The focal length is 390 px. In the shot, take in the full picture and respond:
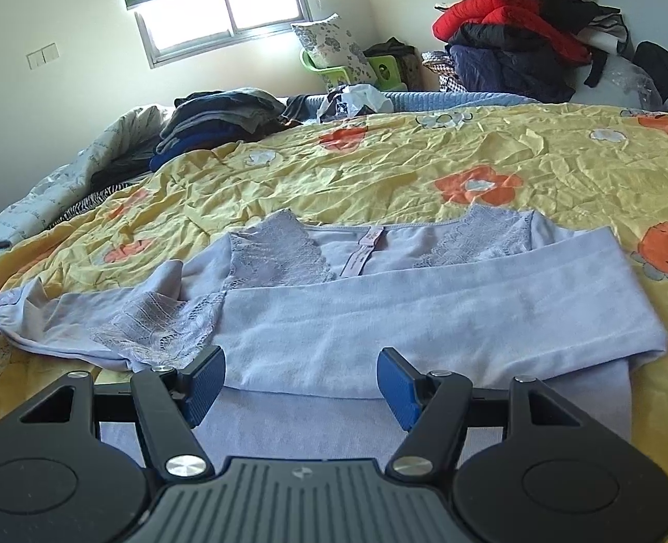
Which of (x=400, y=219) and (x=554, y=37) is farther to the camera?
(x=554, y=37)

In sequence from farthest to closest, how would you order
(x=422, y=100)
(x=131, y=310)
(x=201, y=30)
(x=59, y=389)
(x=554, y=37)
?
1. (x=201, y=30)
2. (x=554, y=37)
3. (x=422, y=100)
4. (x=131, y=310)
5. (x=59, y=389)

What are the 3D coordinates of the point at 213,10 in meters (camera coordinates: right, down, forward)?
(-0.698, -1.581, 1.861)

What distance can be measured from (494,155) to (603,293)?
0.993 ft

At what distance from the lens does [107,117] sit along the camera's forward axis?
173.0 centimetres

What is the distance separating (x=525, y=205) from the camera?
0.328 m

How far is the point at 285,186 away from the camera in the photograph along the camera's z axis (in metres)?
0.499

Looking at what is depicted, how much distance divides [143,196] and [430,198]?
1.547ft

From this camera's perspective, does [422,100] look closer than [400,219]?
No

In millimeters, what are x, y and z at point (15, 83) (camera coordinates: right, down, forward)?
(-1649, -990, 1318)

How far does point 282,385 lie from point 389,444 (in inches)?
2.85

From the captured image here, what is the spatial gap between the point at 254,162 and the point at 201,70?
176.4 cm

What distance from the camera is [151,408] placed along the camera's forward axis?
71 millimetres

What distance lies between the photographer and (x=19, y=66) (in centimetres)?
129.4

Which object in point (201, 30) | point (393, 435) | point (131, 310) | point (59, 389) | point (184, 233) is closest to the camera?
point (59, 389)

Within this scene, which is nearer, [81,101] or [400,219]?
[400,219]

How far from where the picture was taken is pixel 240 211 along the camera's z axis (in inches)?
17.45

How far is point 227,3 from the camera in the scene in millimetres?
1886

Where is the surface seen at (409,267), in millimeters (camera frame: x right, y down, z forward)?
(55, -3, 278)

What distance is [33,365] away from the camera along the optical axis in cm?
27.2

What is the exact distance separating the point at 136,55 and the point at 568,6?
7.164ft

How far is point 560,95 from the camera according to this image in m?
1.244

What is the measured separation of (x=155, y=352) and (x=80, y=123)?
2052 mm
